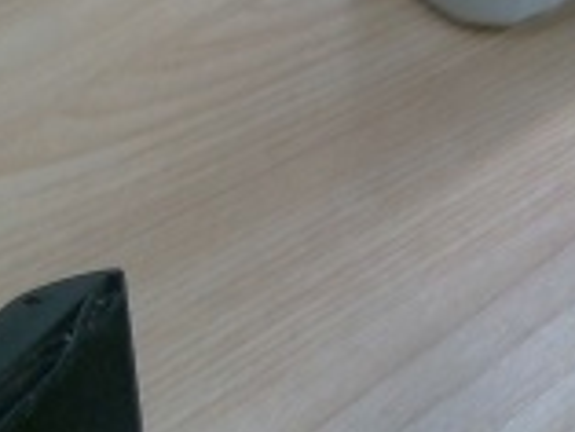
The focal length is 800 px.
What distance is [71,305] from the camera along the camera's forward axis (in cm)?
8.5

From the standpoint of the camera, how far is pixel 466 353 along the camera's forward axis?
0.525 ft

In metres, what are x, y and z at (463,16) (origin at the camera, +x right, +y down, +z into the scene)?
(0.044, -0.049, 0.194)

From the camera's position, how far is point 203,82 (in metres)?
0.206

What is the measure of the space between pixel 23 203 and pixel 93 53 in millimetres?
45

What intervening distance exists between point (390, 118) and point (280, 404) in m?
0.073

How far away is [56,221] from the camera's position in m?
0.193

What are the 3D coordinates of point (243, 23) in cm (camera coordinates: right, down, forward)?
(-1.0, -5.0, 21.3)

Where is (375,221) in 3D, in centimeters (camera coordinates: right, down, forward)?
(2.0, 0.1, 17.9)

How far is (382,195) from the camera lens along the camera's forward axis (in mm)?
182

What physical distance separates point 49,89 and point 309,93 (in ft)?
0.218

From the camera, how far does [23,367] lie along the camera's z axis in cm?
7.6

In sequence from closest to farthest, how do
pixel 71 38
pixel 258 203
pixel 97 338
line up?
pixel 97 338, pixel 258 203, pixel 71 38

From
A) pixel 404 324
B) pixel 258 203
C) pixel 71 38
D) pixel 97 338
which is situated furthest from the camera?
pixel 71 38

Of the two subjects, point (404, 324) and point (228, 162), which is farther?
point (228, 162)

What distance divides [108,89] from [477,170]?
95 millimetres

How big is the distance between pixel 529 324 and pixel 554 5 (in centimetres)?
8.3

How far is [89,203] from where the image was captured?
7.64 inches

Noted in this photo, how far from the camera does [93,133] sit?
8.02 inches

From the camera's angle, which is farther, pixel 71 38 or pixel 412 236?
pixel 71 38

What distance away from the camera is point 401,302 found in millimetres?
168

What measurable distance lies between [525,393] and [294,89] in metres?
0.093

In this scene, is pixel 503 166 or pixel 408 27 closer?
pixel 503 166
